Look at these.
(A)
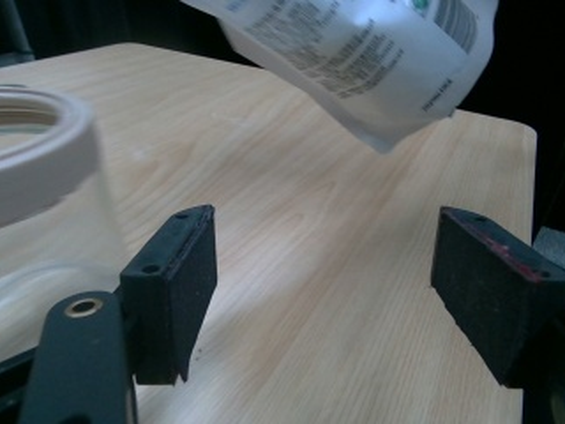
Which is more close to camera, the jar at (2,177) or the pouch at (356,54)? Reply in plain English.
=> Should be the jar.
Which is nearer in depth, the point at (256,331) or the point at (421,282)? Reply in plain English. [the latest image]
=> Looks like the point at (256,331).
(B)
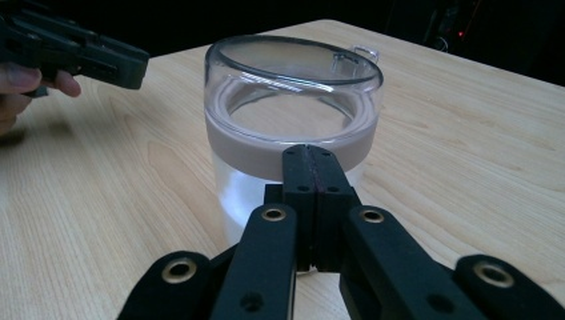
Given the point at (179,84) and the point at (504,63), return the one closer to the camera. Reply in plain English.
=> The closer one is the point at (179,84).
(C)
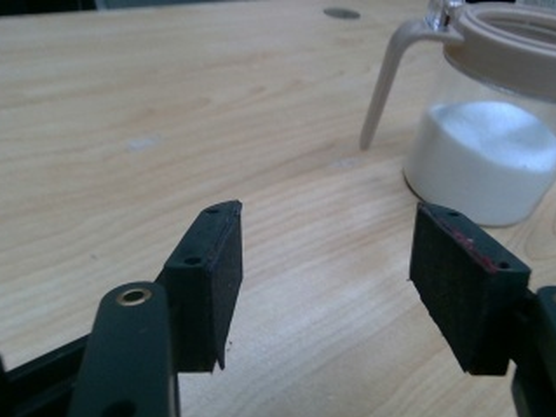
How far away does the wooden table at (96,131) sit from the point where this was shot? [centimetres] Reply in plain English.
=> About 24.8 cm.
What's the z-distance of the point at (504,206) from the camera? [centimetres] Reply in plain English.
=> The camera is 19.3 cm from the point at (504,206).
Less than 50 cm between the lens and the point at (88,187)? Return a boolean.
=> True
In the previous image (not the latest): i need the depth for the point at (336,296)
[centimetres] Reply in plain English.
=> About 15.4 cm from the camera.
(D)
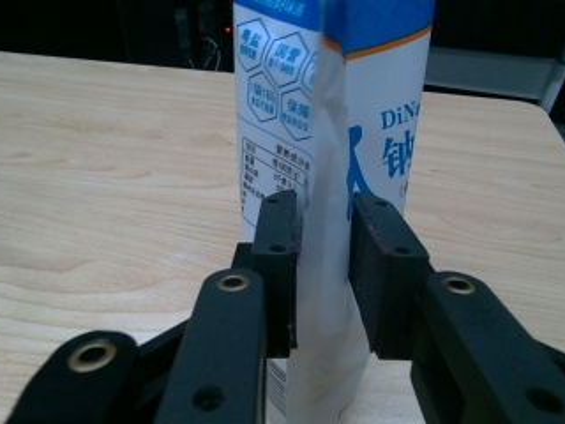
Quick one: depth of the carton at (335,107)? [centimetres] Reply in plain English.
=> Close to 8.2 cm.
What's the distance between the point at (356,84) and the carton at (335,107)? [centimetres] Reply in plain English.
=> 0.7 cm or so.
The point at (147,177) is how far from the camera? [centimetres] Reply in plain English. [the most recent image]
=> Somewhere near 30.5 cm.
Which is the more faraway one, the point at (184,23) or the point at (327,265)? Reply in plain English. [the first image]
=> the point at (184,23)
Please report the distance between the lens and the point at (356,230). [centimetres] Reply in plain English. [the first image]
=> I'd estimate 23.9 cm.
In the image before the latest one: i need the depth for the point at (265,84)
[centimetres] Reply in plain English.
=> 31.6 cm from the camera.
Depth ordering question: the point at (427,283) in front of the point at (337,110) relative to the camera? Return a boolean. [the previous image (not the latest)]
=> True
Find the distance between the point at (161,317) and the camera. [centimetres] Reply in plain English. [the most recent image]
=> The camera is 20.2 cm from the point at (161,317).
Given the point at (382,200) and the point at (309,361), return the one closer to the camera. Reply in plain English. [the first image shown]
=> The point at (309,361) is closer.
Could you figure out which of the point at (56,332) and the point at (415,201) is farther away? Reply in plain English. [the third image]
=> The point at (415,201) is the farther one.
